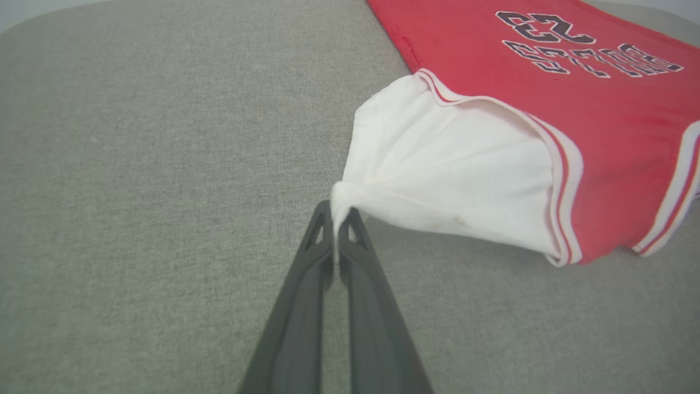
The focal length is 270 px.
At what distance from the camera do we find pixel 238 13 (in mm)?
266

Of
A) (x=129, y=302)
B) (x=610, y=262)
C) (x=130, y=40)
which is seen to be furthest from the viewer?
(x=130, y=40)

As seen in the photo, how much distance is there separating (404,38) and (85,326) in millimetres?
299

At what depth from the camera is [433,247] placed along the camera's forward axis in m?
0.148

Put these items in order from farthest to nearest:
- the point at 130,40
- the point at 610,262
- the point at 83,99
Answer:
the point at 130,40
the point at 83,99
the point at 610,262

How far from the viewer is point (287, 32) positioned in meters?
0.246

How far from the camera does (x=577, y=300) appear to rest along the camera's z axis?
0.142 meters

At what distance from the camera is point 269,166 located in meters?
0.164

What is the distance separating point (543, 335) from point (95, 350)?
21.8 cm

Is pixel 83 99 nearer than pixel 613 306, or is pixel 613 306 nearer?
pixel 613 306

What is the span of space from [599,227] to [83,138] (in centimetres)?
32.8

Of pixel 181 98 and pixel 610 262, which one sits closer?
pixel 610 262

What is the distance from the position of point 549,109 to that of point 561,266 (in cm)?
12.0

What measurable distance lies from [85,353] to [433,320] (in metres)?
0.164

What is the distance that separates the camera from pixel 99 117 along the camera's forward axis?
17.9 centimetres

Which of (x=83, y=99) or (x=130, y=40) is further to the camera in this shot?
(x=130, y=40)

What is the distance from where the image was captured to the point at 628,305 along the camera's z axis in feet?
0.469

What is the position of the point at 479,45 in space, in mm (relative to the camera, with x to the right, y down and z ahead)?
(124, -136, 250)

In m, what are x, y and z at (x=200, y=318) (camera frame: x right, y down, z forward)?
(-0.070, 0.062, 0.124)

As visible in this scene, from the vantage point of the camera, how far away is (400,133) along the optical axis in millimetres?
160

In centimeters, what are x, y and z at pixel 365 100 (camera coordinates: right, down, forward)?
(1.2, -6.6, 19.9)

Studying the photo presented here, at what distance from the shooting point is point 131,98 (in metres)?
0.189

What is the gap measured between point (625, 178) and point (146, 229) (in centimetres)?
29.4
